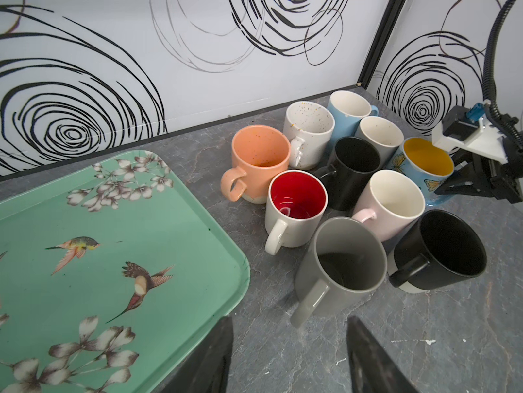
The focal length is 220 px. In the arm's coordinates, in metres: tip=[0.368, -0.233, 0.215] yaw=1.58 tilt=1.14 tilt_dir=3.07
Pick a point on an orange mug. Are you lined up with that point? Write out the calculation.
Orange mug: at (260, 146)
Where the gripper would land if lowered straight down: (257, 363)
Error right in the image ~ -0.021 m
Error up in the image ~ 0.275 m
Image right, in the arm's axes = (cos(yaw), sin(yaw)) = (cos(1.58), sin(1.58)) = (-0.009, 1.000)
Image up, in the arm's axes = (-sin(yaw), cos(yaw)) = (-1.000, -0.009)
Move = error right * image right + error up * image up = -0.021 * (-0.009, 1.000) + 0.275 * (-1.000, -0.009) = (-0.275, -0.023) m
Target = tip + move = (0.368, -0.233) + (-0.275, -0.023) = (0.093, -0.256) m
Length of the move = sqrt((-0.275)**2 + (-0.023)**2) = 0.276 m
Lined up (within 0.02 m)? 0.276 >= 0.02, so no
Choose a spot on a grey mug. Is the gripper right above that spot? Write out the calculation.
Grey mug: at (323, 280)
Where the gripper would land if lowered straight down: (257, 363)
Error right in the image ~ 0.053 m
Error up in the image ~ 0.057 m
Image right, in the arm's axes = (cos(yaw), sin(yaw)) = (cos(1.58), sin(1.58)) = (-0.009, 1.000)
Image up, in the arm's axes = (-sin(yaw), cos(yaw)) = (-1.000, -0.009)
Move = error right * image right + error up * image up = 0.053 * (-0.009, 1.000) + 0.057 * (-1.000, -0.009) = (-0.057, 0.052) m
Target = tip + move = (0.368, -0.233) + (-0.057, 0.052) = (0.311, -0.181) m
Length of the move = sqrt((-0.057)**2 + 0.052**2) = 0.077 m
Lined up (within 0.02 m)? 0.077 >= 0.02, so no
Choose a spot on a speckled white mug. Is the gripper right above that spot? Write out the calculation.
Speckled white mug: at (310, 123)
Where the gripper would land if lowered straight down: (257, 363)
Error right in the image ~ 0.070 m
Error up in the image ~ 0.358 m
Image right, in the arm's axes = (cos(yaw), sin(yaw)) = (cos(1.58), sin(1.58)) = (-0.009, 1.000)
Image up, in the arm's axes = (-sin(yaw), cos(yaw)) = (-1.000, -0.009)
Move = error right * image right + error up * image up = 0.070 * (-0.009, 1.000) + 0.358 * (-1.000, -0.009) = (-0.359, 0.067) m
Target = tip + move = (0.368, -0.233) + (-0.359, 0.067) = (0.009, -0.166) m
Length of the move = sqrt((-0.359)**2 + 0.067**2) = 0.365 m
Lined up (within 0.02 m)? 0.365 >= 0.02, so no
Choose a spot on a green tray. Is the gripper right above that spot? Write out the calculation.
Green tray: at (46, 336)
Where the gripper would land if lowered straight down: (257, 363)
Error right in the image ~ -0.227 m
Error up in the image ~ 0.022 m
Image right, in the arm's axes = (cos(yaw), sin(yaw)) = (cos(1.58), sin(1.58)) = (-0.009, 1.000)
Image up, in the arm's axes = (-sin(yaw), cos(yaw)) = (-1.000, -0.009)
Move = error right * image right + error up * image up = -0.227 * (-0.009, 1.000) + 0.022 * (-1.000, -0.009) = (-0.020, -0.227) m
Target = tip + move = (0.368, -0.233) + (-0.020, -0.227) = (0.348, -0.460) m
Length of the move = sqrt((-0.020)**2 + (-0.227)**2) = 0.228 m
Lined up (within 0.02 m)? 0.228 >= 0.02, so no
